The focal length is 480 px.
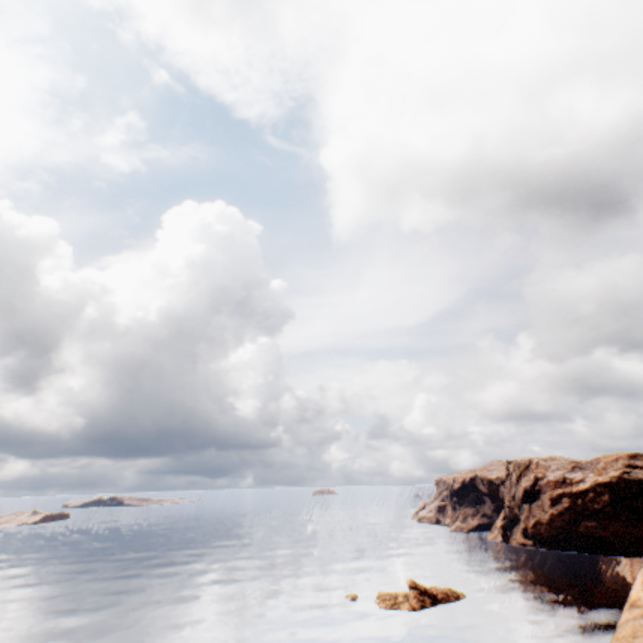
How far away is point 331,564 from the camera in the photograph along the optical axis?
78099 mm

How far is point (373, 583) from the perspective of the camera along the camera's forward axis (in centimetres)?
6399

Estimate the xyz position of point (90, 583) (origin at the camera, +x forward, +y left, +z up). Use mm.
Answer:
(71302, 32132, -36967)

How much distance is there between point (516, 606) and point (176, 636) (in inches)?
1365

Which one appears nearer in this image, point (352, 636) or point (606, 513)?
point (352, 636)

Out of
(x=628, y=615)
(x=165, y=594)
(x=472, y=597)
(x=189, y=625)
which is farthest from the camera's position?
(x=165, y=594)

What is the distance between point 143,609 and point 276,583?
17.3 m

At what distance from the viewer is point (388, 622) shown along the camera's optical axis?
157 feet

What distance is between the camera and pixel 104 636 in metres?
47.9

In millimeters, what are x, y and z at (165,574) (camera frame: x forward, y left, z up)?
(75472, 23061, -38180)

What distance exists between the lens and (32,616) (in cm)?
5575

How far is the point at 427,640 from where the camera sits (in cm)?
4236

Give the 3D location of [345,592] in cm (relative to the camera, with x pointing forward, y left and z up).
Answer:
(6000, -329, -3325)

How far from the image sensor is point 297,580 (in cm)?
6765

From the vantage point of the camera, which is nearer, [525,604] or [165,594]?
[525,604]

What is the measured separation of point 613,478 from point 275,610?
54.3 meters

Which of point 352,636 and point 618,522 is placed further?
point 618,522

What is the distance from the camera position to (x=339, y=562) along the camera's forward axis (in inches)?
3107

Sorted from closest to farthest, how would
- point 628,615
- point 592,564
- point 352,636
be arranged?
point 628,615 → point 352,636 → point 592,564

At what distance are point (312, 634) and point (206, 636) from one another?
32.7ft

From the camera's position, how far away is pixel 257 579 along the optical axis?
69.5 meters

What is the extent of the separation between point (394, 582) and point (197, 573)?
3091 centimetres

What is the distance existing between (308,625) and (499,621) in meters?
18.6
